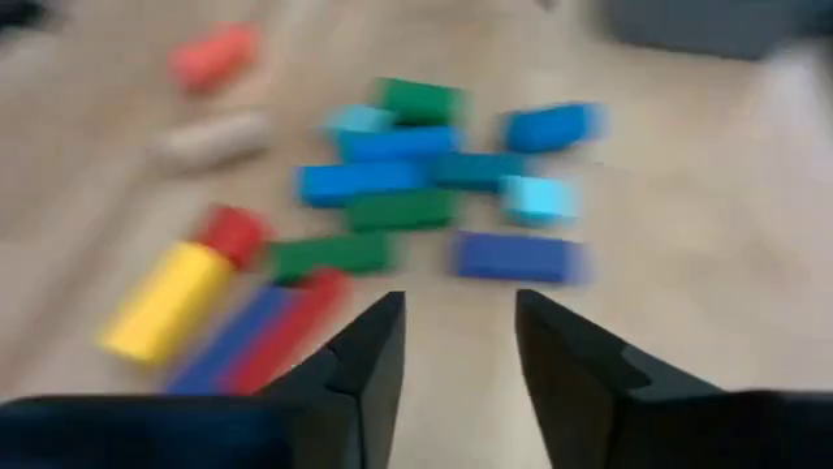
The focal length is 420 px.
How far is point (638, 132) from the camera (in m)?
0.339
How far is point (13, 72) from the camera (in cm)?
31.8
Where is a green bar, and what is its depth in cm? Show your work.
Location: (423, 103)
Opposite edges: (380, 98), (458, 111)
Size in the image = sqrt((458 - 380)^2 + (111 - 98)^2) = 79 px
Real size: about 5.5 cm
Depth = focal length * real size / size in the image = 420 * 5.5 / 79 = 29.2 cm
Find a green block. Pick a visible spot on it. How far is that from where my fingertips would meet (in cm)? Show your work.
Where the fingertips would meet: pixel (460, 310), depth: about 10.9 cm
Green block: pixel (414, 209), depth: about 26.3 cm
Forward = object depth - fingertip depth = 26.3 - 10.9 = 15.4 cm
Right of the fingertips: about -1.4 cm
Down from the fingertips: about -3.6 cm
Total distance = sqrt(forward^2 + right^2 + down^2) = sqrt(15.4^2 + (-1.4)^2 + (-3.6)^2) = 15.9 cm
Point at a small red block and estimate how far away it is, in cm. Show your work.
Location: (236, 232)
Opposite edges: (209, 218), (260, 250)
Size in the image = sqrt((260 - 209)^2 + (250 - 218)^2) = 60 px
Real size: about 3.4 cm
Depth = focal length * real size / size in the image = 420 * 3.4 / 60 = 23.8 cm
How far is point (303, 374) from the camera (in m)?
0.064
